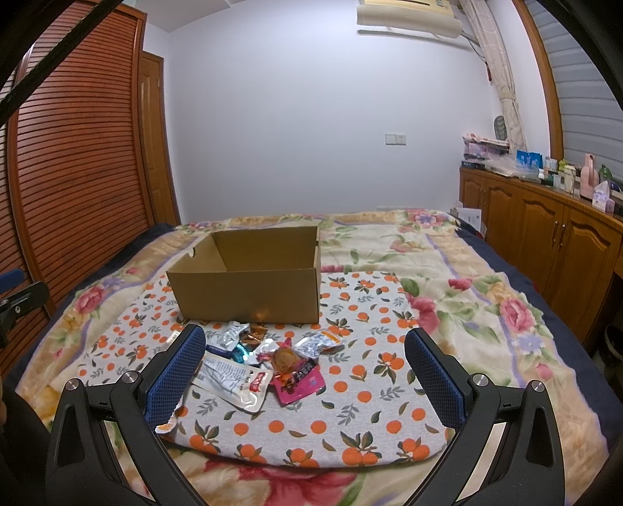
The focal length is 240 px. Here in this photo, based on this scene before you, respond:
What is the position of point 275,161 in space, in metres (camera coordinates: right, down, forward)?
(-0.241, -0.793, 1.842)

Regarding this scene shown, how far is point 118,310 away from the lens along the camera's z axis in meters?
0.509

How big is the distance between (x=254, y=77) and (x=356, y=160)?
111.8 centimetres

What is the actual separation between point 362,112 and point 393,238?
4.216 ft

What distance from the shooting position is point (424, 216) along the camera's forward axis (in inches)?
41.86

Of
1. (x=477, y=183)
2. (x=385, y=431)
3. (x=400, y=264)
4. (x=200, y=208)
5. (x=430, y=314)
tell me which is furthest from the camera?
(x=200, y=208)

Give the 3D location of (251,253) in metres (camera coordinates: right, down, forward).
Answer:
(-0.151, -0.013, 0.662)

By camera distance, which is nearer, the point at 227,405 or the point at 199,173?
the point at 227,405

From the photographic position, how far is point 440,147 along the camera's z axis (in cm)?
161.7

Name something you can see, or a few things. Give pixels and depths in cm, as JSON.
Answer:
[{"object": "long white pouch", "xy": [233, 383], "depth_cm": 32.0}, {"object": "pink packet", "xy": [297, 383], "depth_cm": 31.6}, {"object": "floral bedspread", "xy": [486, 295], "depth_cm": 48.3}]

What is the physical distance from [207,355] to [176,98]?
2284 mm

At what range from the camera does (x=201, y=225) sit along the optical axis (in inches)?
47.44

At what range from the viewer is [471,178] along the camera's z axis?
4.914ft

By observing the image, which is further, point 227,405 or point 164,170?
point 164,170

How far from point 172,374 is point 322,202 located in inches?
77.18

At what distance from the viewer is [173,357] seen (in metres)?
0.079

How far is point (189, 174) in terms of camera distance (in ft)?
6.322

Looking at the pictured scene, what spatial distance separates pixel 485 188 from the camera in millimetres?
1321
